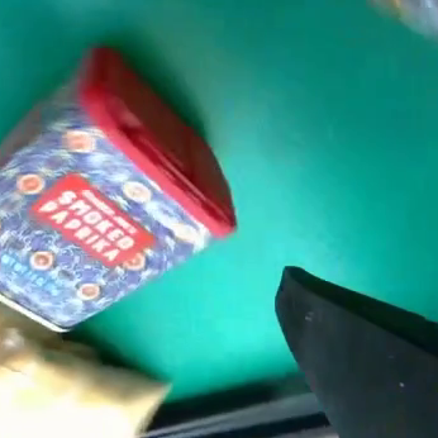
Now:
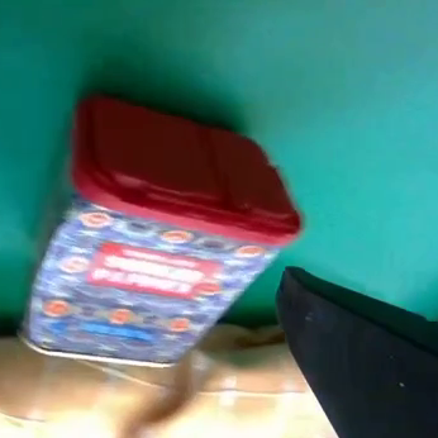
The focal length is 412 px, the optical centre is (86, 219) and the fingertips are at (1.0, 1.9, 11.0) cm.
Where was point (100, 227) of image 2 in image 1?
[78, 152]
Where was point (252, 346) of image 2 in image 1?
[58, 350]
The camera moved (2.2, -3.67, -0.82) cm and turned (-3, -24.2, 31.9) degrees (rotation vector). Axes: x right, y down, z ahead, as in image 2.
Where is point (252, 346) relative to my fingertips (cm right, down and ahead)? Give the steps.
In image 1: (58, 350)
Lens distortion: small
With the camera's turn undone = (58, 350) rotated by (3, 24.2, -31.9) degrees = (305, 283)
Shift in y = 283 - 346 = -63 px
Pixels from centre = 283 - 219 = 64 px
Depth = (focal length · move down - pixels from centre · move ahead) / shift = (412 · (-3.67) - 64 · (-0.82)) / (-63) = (-1512.04 - (-52.48)) / (-63) = -1459.56 / (-63) = 23.2 cm
Right of the camera = (x - centre x) · depth / focal length = (252 - 86) · 23.2 / 412 = 9.3 cm
Down from the camera = (y - centre y) · depth / focal length = (346 - 219) · 23.2 / 412 = 7.2 cm
Offset = (right, down, depth) - fingertips = (9.3, 7.2, 23.2) - (1.0, 1.9, 11.0) = (8.3, 5.3, 12.2) cm
Between the fingers? no
